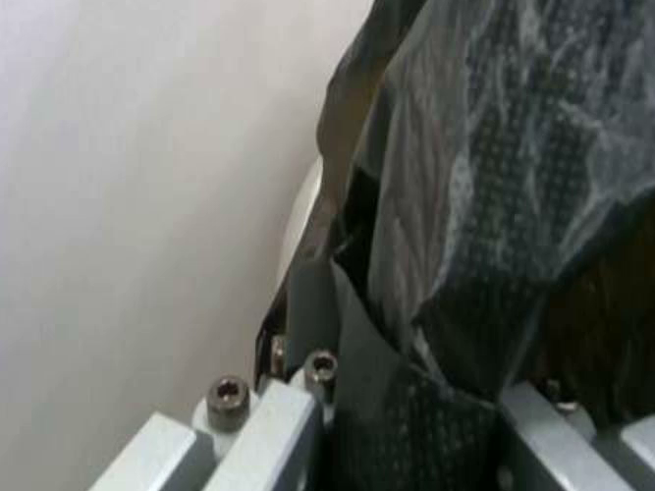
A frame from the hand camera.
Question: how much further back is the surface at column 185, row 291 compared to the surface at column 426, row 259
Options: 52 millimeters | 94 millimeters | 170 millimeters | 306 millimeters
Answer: 170 millimeters

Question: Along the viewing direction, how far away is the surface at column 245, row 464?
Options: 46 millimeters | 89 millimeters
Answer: 89 millimeters

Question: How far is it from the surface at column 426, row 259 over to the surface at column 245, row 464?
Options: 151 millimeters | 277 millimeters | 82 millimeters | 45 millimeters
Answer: 45 millimeters

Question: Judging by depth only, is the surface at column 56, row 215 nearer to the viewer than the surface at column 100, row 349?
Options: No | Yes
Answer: Yes

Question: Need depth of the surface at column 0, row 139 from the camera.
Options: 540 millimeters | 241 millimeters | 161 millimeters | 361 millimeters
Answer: 161 millimeters

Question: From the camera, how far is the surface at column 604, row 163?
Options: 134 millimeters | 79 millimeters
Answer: 79 millimeters

